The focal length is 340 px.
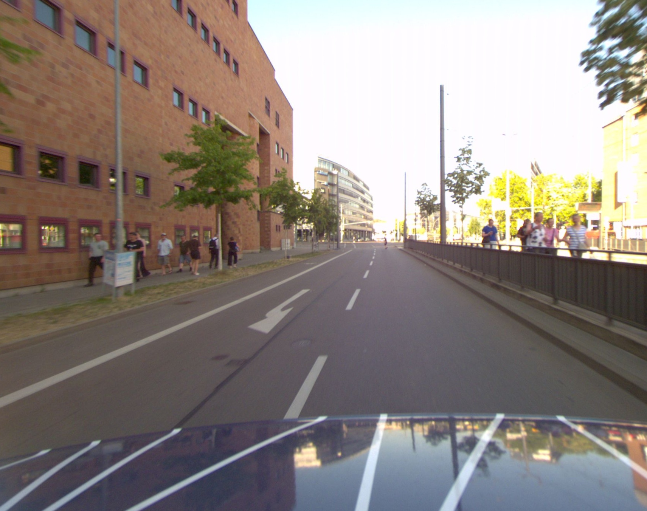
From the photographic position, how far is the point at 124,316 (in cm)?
894

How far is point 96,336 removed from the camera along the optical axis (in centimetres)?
749

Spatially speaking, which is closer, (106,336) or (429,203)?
(106,336)

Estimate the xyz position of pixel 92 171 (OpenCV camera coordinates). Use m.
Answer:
(-7.43, -2.81, 12.92)

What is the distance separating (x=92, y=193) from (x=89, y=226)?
3.51 ft

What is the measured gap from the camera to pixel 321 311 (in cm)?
819

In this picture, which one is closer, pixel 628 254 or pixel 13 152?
pixel 13 152

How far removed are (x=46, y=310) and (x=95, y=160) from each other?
18.8ft

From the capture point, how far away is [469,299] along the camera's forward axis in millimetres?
8176

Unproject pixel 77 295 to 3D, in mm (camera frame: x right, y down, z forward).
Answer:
(-6889, 1119, 11492)

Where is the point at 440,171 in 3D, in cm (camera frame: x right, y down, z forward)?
(648, -457, 1772)

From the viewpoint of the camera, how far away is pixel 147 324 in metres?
8.27

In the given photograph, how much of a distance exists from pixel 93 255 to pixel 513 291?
41.0ft

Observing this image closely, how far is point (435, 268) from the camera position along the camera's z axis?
592 inches

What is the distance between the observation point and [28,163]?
10.8 meters

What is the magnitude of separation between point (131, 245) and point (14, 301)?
315 centimetres

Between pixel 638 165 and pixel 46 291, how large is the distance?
60.4 metres

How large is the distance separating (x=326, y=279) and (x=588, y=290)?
10740mm

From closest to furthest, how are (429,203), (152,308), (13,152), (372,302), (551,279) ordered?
(551,279)
(372,302)
(152,308)
(13,152)
(429,203)

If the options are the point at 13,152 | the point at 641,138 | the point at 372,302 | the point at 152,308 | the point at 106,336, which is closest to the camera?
the point at 106,336

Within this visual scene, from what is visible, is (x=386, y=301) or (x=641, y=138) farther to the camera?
(x=641, y=138)

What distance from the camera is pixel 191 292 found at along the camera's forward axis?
467 inches

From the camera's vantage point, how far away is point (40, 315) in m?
8.83
